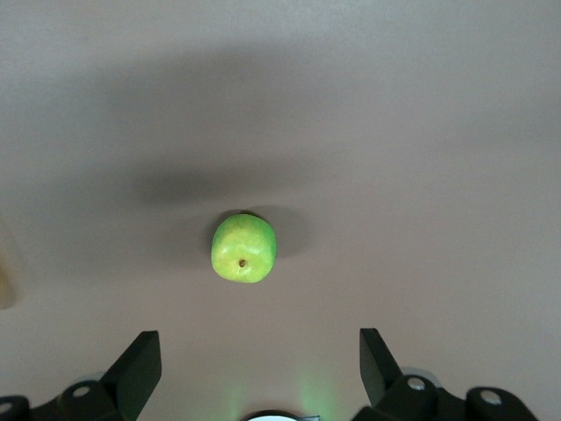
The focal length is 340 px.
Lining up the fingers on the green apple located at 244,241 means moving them 3.0 cm left and 0.1 cm up.
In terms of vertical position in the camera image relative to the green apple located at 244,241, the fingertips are further down.
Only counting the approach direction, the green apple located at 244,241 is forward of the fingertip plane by 21.8 cm.
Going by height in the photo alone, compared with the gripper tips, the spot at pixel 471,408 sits lower.
